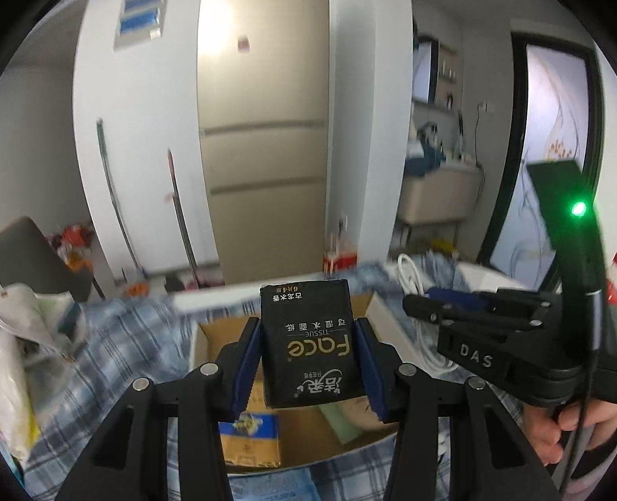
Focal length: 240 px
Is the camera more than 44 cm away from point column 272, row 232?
yes
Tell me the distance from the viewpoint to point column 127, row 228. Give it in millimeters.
1263
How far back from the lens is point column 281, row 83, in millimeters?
756
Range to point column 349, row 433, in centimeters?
18.4
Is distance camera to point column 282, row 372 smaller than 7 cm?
no
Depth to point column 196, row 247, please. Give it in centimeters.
151.4
